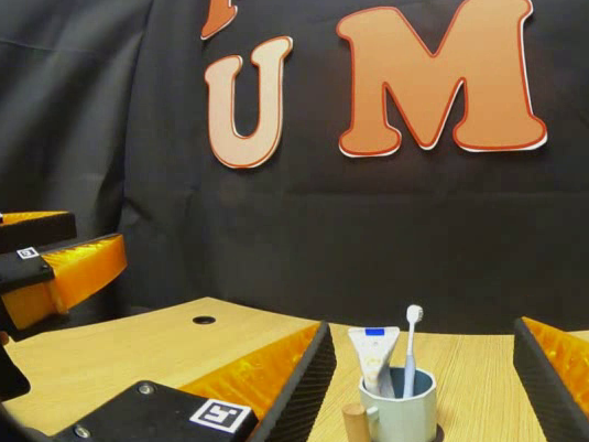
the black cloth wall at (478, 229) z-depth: 502 millimetres
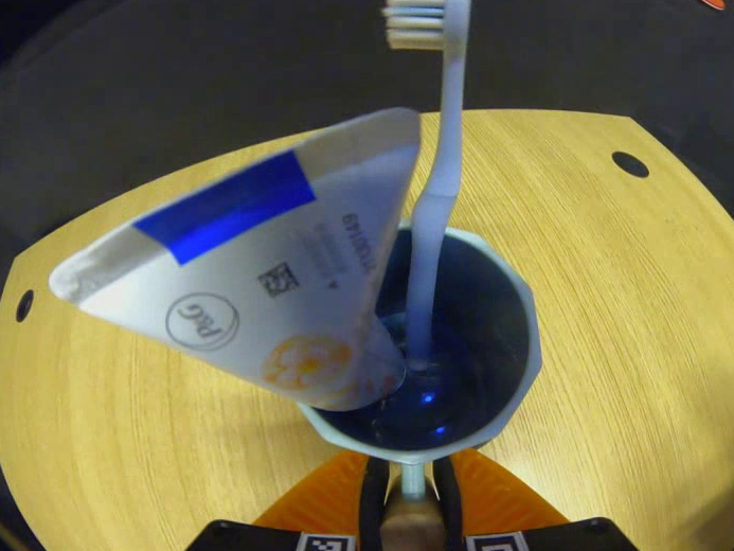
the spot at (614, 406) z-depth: 207 millimetres
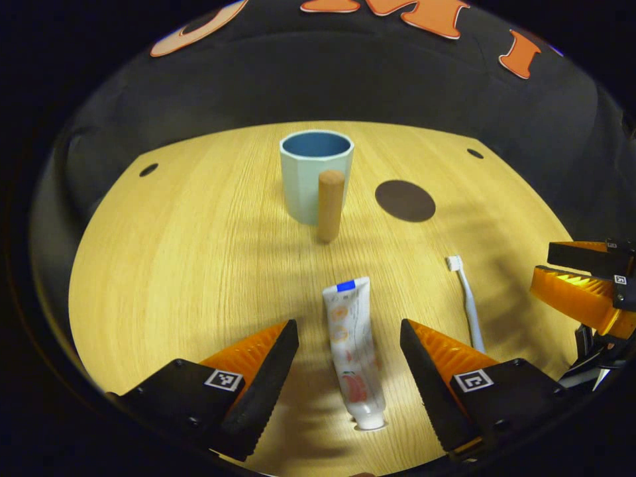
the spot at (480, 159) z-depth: 374 millimetres
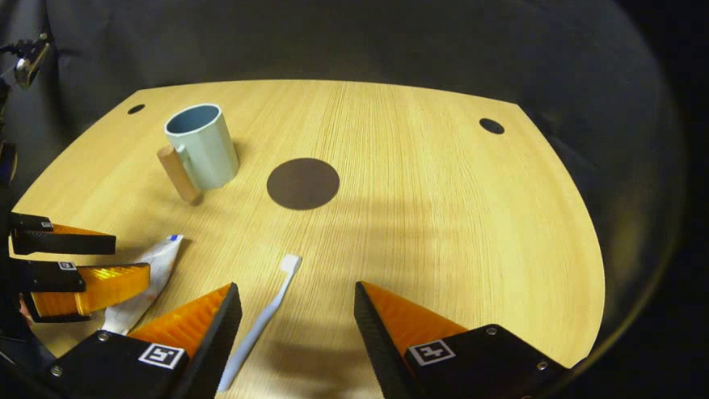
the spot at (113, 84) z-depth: 515 millimetres
